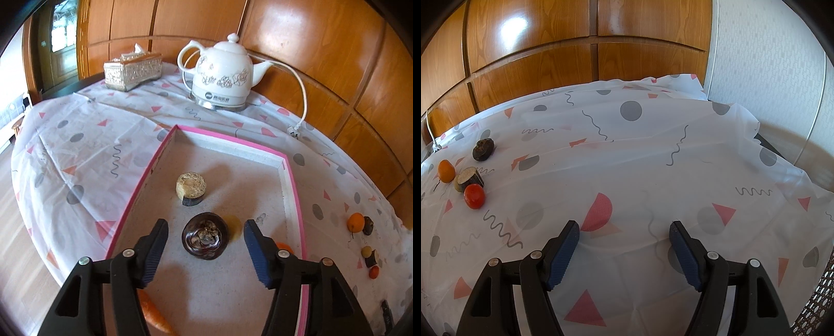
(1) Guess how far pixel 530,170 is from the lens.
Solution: Looks like 6 inches.
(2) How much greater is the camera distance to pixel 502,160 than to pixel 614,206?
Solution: 2 inches farther.
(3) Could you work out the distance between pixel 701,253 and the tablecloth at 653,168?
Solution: They're about 4 inches apart.
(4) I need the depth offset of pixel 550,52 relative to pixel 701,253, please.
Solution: 8 inches.
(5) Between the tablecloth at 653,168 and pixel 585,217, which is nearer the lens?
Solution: The nearer one is pixel 585,217.
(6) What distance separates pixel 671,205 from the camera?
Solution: Somewhere near 5 inches.
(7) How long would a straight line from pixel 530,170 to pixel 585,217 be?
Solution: I get 4 inches.
